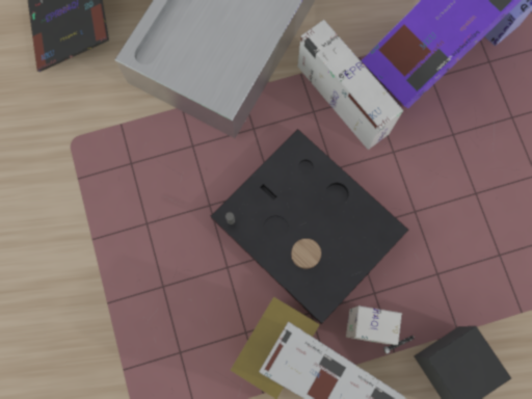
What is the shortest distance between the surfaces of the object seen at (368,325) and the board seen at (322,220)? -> 0.9 cm
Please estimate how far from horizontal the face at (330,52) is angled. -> 0°
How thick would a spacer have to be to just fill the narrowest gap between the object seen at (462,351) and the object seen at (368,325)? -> 2.6 cm
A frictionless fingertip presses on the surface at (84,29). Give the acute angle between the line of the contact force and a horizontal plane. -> 66°
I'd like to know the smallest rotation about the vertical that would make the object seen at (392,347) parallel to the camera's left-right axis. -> 24°
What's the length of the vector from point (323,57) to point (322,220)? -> 13.8 cm
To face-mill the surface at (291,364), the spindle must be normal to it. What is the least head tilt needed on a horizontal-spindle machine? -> 59°
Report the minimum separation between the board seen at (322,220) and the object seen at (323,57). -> 3.3 cm
